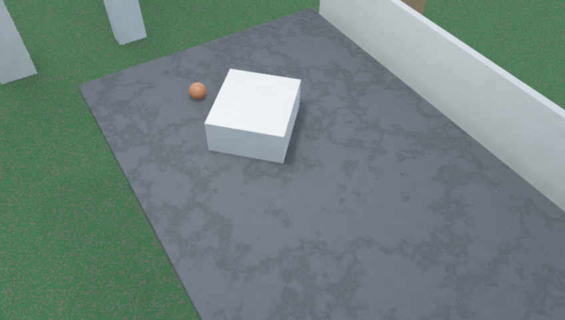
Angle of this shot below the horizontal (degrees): 49 deg
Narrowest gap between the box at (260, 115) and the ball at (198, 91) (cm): 6 centimeters
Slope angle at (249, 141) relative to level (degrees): 90 deg
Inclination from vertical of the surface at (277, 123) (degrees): 90 deg
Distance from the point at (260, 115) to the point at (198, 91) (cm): 20 centimeters
